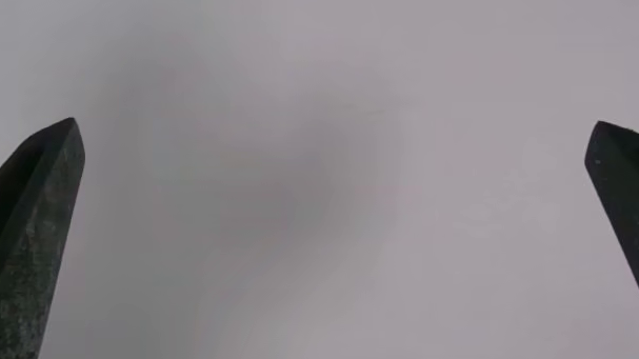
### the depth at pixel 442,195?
28.4 centimeters.

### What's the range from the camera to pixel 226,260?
30.1 centimeters.

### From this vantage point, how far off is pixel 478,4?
29.4 centimeters.

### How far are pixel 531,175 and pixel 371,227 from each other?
6.8 centimeters.

